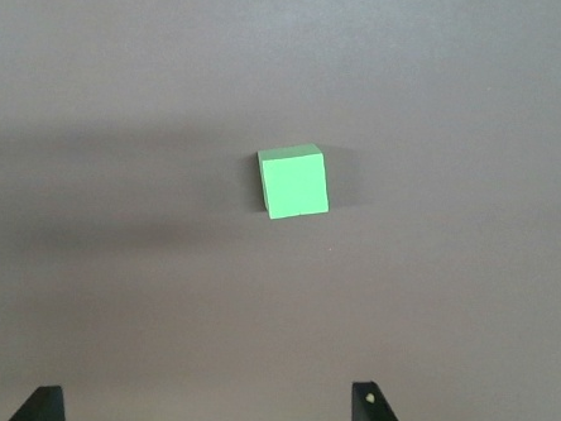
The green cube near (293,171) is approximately 2.4 in in width.
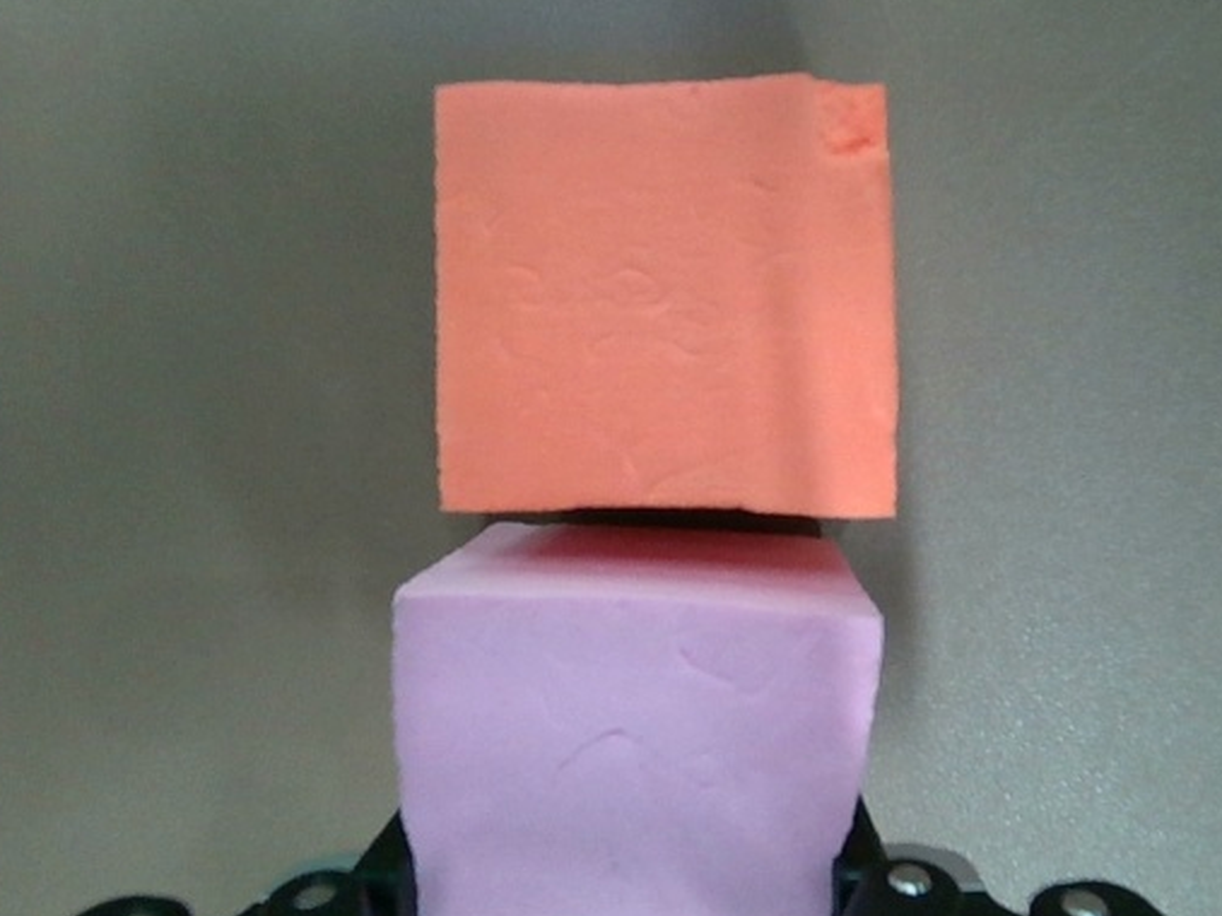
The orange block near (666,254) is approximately 2.4 in in width.
